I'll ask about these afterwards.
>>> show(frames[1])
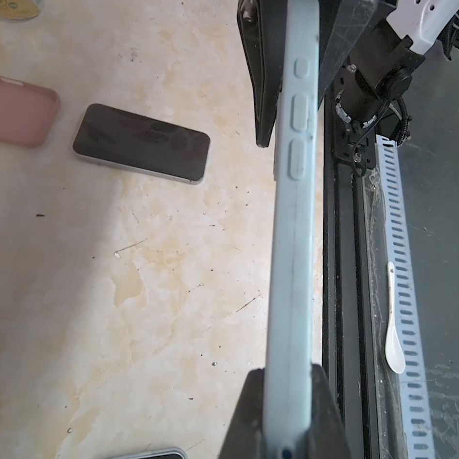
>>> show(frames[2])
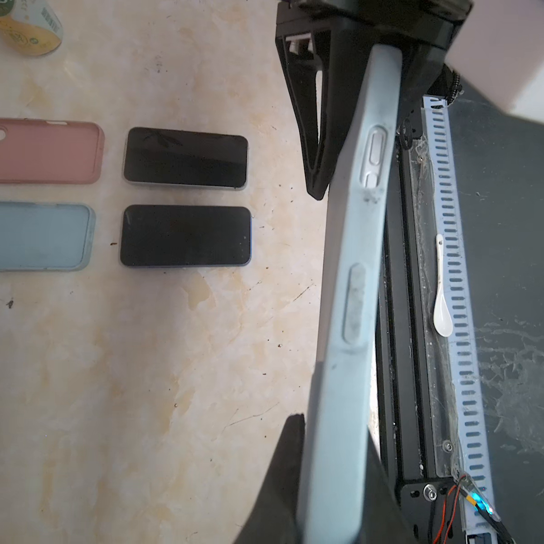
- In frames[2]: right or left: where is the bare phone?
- Left.
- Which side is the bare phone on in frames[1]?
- Left.
